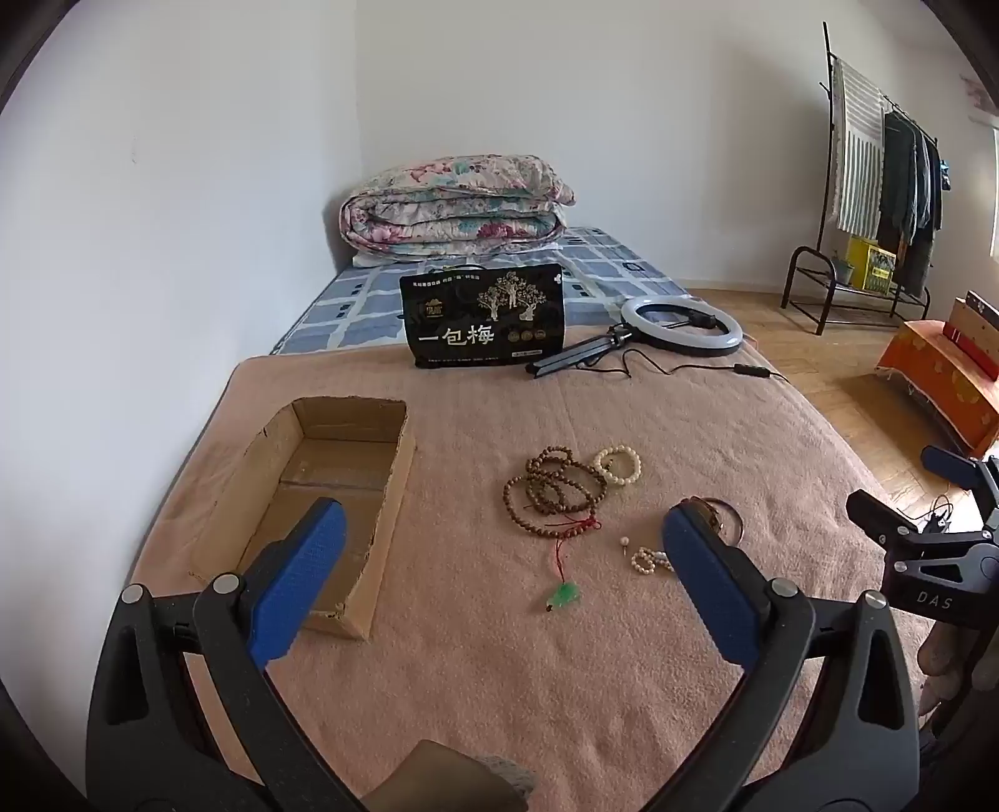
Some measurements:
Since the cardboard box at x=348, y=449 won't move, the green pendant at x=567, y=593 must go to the left in the image to meet it.
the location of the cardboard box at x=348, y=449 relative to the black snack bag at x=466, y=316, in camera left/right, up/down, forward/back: 5.3 inches left, 7.1 inches down and 4.6 inches back
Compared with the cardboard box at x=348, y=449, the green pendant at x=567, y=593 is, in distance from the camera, closer.
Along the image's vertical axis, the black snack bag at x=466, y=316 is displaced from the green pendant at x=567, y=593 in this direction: up.
